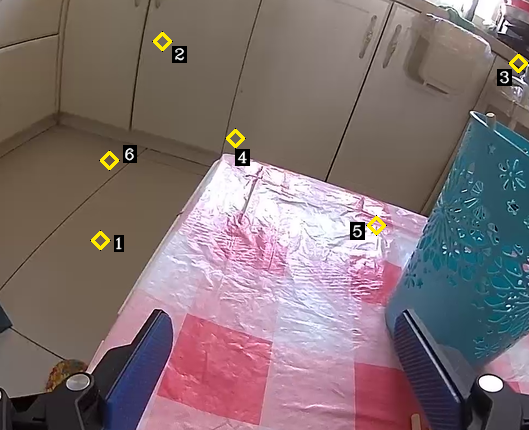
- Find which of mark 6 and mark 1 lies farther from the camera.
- Mark 6.
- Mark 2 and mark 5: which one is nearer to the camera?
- Mark 5.
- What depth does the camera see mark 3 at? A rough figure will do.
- About 760 mm.
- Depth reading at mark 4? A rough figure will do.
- About 1110 mm.
